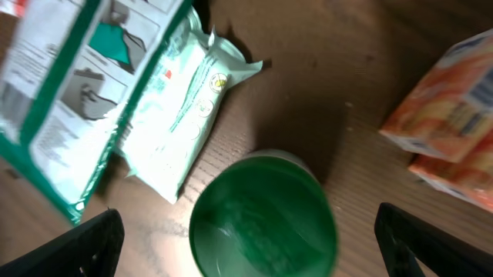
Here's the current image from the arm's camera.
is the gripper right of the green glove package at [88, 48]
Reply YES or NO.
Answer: YES
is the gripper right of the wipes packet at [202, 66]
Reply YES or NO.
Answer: YES
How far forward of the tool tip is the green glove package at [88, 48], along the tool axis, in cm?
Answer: 12.1 cm
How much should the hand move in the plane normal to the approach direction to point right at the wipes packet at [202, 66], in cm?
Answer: 2.8 cm left, then 4.5 cm up
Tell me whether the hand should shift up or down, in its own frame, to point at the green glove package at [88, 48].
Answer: up
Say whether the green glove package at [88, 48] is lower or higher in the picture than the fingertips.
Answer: higher
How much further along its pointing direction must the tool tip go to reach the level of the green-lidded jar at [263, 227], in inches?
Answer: 0.3 in
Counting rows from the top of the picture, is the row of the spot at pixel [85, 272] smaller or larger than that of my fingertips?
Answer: larger
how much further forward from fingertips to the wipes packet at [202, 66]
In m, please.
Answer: 0.097 m
